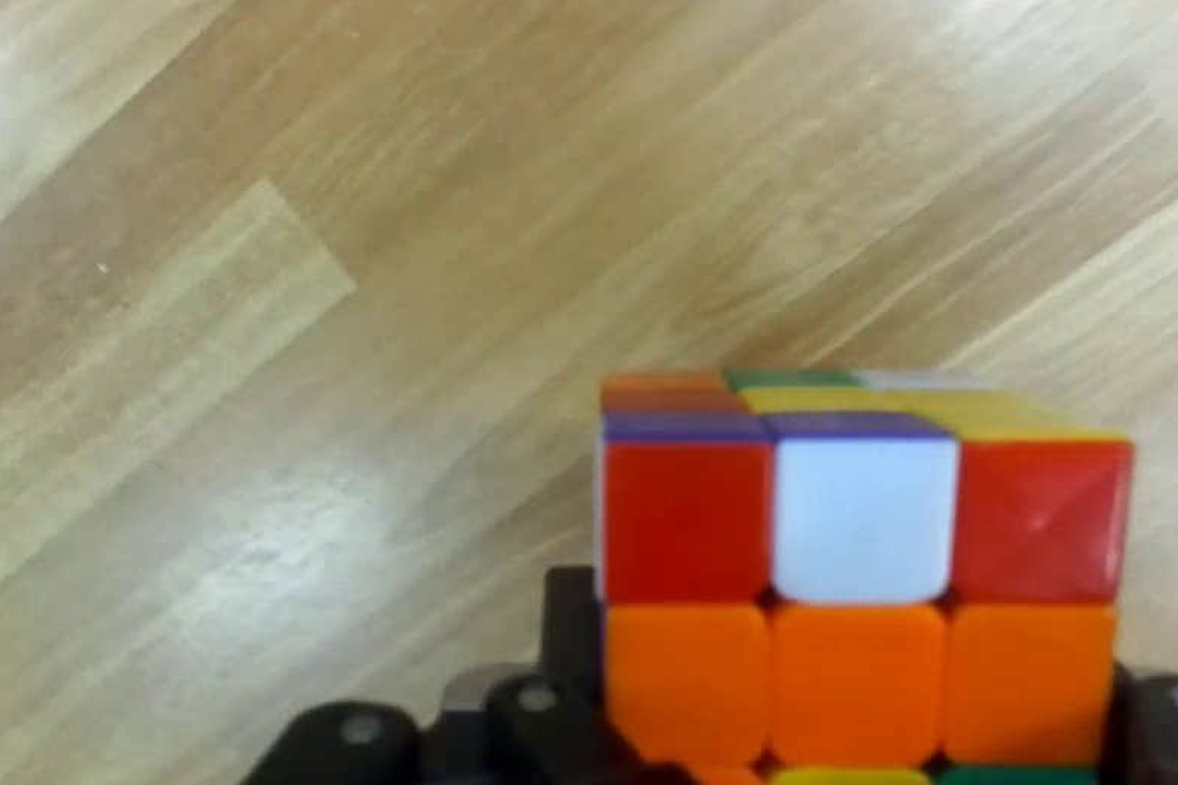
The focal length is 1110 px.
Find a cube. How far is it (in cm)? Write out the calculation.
Pixel: (864, 461)
Endpoints: (773, 508), (955, 508)
Size in pixels = 955 - 773 = 182 px
Actual size ≈ 2.0 cm
Depth = focal length · actual size / size in pixels = 1110 · 2.0 / 182 = 12.2 cm
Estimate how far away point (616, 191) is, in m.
0.212
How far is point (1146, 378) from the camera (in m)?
0.216
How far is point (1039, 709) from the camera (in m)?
0.128
